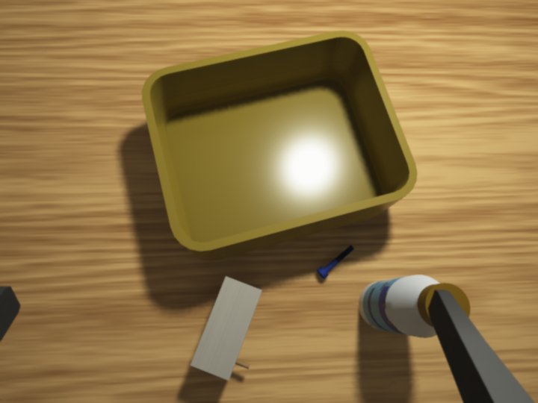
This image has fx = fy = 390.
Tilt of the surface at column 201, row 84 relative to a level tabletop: 90 degrees
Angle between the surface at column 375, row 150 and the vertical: 0 degrees
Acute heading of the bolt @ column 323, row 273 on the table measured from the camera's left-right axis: 39 degrees
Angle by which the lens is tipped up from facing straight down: 15 degrees
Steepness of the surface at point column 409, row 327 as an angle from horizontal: 70 degrees
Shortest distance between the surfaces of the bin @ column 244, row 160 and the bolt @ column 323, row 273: 0.8 inches
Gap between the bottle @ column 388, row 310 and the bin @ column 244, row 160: 2.5 inches
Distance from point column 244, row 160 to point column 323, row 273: 5.6 inches
